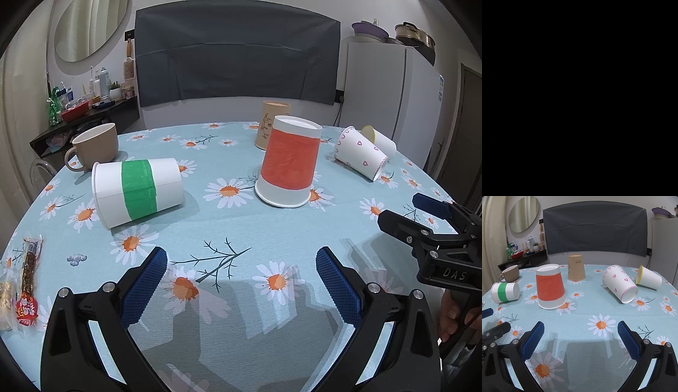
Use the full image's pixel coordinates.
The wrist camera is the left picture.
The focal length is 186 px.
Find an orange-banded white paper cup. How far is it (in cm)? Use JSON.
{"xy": [287, 167], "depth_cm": 18.7}
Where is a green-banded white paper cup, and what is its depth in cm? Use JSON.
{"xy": [139, 191], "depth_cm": 15.5}
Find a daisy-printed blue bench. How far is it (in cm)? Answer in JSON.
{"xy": [271, 235], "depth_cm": 17.9}
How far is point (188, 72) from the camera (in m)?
0.78
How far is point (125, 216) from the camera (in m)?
0.16
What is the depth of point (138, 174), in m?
0.16
